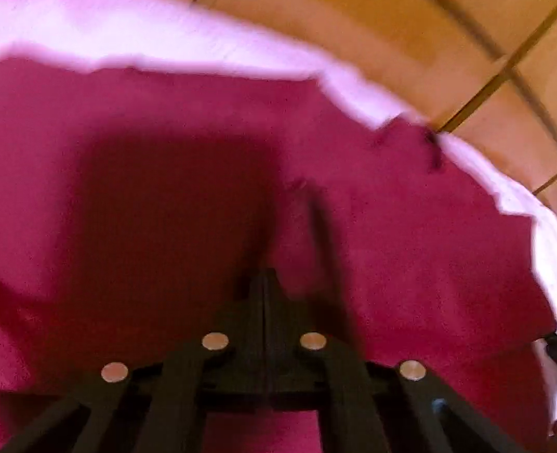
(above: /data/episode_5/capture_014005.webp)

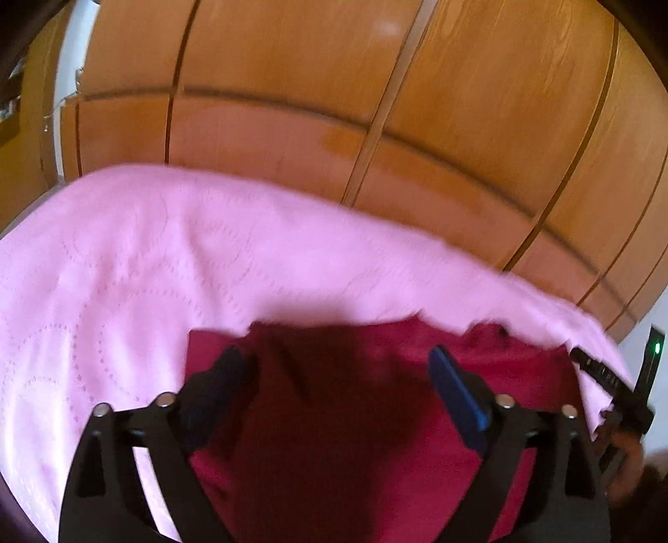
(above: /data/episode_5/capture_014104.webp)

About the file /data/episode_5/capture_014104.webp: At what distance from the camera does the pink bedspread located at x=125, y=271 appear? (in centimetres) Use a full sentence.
From where the picture was taken, the pink bedspread located at x=125, y=271 is about 18.1 cm away.
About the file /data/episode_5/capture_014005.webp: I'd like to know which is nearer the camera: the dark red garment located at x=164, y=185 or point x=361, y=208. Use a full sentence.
Of the dark red garment located at x=164, y=185 and point x=361, y=208, the lower depth value goes to the dark red garment located at x=164, y=185.
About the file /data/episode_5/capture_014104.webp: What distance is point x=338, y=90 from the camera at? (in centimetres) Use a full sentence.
The camera sees point x=338, y=90 at a depth of 31.9 cm.
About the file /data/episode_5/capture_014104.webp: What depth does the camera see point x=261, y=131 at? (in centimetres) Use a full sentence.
Relative to the camera, point x=261, y=131 sits at a depth of 36.9 cm.
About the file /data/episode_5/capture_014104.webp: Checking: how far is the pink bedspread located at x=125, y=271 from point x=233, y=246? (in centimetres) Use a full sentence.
The pink bedspread located at x=125, y=271 and point x=233, y=246 sit about 12.0 cm from each other.
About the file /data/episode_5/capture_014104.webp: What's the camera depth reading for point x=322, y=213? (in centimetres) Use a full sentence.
The scene depth at point x=322, y=213 is 35.9 cm.
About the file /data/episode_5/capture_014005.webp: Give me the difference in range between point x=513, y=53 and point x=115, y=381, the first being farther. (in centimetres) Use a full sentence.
The extra depth of point x=513, y=53 over point x=115, y=381 is 29.1 cm.
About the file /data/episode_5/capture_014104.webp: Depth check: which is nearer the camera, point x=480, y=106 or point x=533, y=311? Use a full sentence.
Looking at point x=480, y=106 and point x=533, y=311, the camera sits closer to point x=480, y=106.
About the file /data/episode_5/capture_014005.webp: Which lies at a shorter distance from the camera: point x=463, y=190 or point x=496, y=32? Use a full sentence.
Between point x=496, y=32 and point x=463, y=190, the nearer to the camera turns out to be point x=463, y=190.
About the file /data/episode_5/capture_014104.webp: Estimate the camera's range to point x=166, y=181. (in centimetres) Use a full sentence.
The estimated depth of point x=166, y=181 from the camera is 30.1 cm.
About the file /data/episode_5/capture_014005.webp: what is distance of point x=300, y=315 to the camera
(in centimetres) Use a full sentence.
From where the picture was taken, point x=300, y=315 is about 9.4 cm away.
